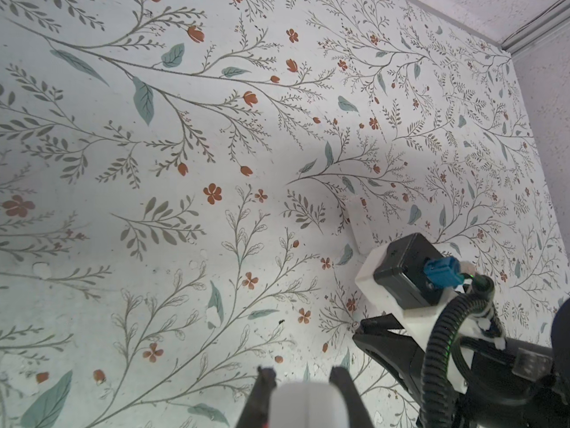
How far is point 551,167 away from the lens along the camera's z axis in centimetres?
61.3

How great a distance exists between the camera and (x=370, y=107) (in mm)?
389

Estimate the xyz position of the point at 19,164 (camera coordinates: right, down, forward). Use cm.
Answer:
(-17.8, -3.2, 21.5)

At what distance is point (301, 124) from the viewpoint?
12.98 inches

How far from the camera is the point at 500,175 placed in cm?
51.0

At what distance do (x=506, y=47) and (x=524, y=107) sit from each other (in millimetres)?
146

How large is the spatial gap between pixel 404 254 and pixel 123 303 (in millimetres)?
196

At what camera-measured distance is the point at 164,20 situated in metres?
0.284

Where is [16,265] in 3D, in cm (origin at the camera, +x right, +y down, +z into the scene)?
(-17.0, 3.1, 20.2)

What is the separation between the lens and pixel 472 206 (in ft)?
1.474

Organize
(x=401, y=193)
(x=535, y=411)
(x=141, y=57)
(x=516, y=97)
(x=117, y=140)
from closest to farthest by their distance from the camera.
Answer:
(x=535, y=411)
(x=117, y=140)
(x=141, y=57)
(x=401, y=193)
(x=516, y=97)

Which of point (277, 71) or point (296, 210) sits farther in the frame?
point (277, 71)

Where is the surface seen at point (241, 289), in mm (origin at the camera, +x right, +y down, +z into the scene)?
(-37, 61, 261)

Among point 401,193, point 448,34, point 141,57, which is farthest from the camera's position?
point 448,34

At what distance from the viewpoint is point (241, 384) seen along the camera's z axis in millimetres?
244

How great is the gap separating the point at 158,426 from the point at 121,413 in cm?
2.7

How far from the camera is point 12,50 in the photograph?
0.227 metres

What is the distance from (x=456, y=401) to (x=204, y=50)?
346 millimetres

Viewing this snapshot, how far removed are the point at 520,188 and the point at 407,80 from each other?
1.044 ft

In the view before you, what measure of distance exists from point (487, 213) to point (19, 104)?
579 millimetres

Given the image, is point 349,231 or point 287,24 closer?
point 349,231

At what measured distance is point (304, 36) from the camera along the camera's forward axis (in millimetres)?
362

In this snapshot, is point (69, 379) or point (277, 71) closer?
point (69, 379)
